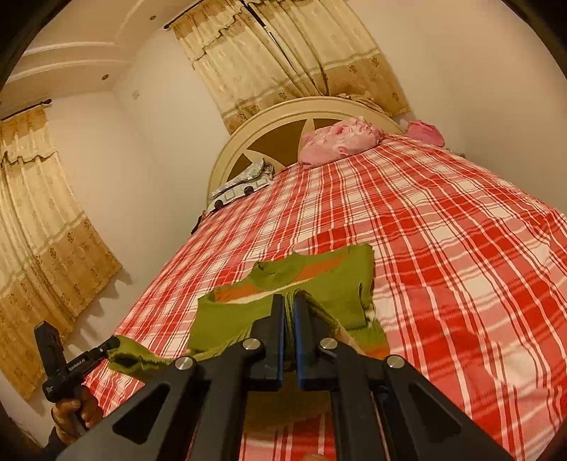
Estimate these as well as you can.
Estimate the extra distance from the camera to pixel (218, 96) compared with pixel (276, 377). Pixel (218, 96) sits 1.43 m further back.
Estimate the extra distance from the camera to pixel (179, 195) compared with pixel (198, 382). Pixel (179, 195) sits 2.05 m further back.
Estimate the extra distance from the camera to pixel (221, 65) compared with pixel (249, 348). Pixel (221, 65) sits 1.25 m further back.
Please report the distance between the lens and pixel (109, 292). It's roughly 1.31 m from the lens.
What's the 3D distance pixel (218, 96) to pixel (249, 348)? Around 2.02 m.
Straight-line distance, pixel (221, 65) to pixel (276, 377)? Best guess: 2.09 m.
